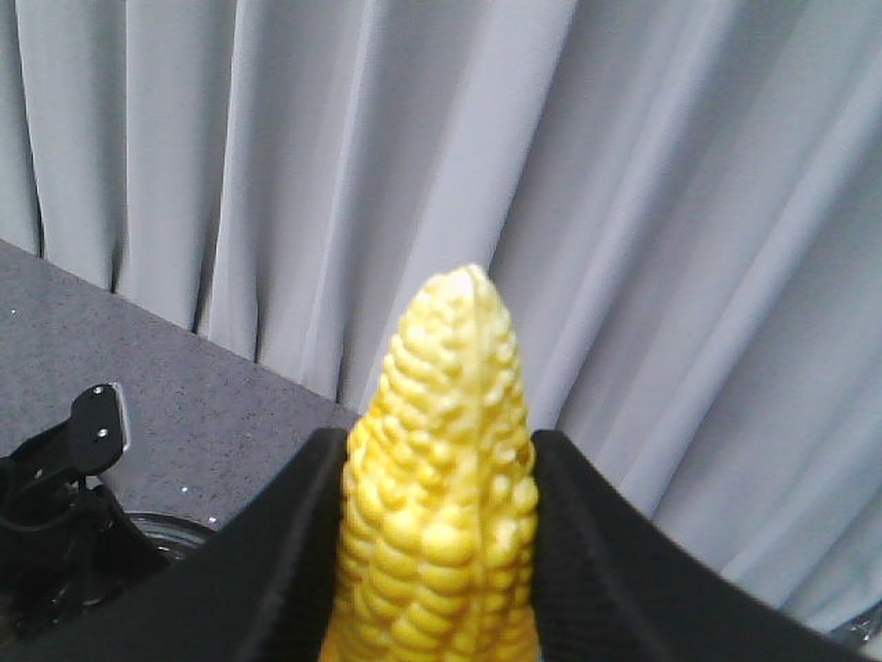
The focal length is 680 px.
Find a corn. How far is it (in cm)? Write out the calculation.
Position in the image: (438, 488)
Opposite edges: (346, 463), (532, 463)
Size in pixels = 532 - 346 = 186 px
True size ≈ 2.9 cm
Distance = focal length · true size / size in pixels = 680 · 2.9 / 186 = 10.6 cm
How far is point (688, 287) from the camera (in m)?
0.619
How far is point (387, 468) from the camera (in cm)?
10.3
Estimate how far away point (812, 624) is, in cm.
69.5
